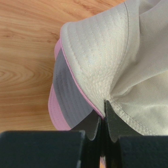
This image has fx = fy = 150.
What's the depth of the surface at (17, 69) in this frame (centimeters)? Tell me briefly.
The distance from the camera to the surface at (17, 69) is 29.2 cm.
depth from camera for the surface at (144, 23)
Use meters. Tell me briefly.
The depth of the surface at (144, 23) is 0.139 m.
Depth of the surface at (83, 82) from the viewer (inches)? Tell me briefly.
The camera sees the surface at (83, 82) at a depth of 4.5 in.
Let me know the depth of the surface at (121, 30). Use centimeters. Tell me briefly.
From the viewpoint of this photo, the surface at (121, 30) is 13.2 cm away.
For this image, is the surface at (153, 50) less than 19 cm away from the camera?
Yes.
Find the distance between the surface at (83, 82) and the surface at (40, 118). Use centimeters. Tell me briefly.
Measured in 3D, the distance from the surface at (83, 82) to the surface at (40, 118) is 20.7 cm.
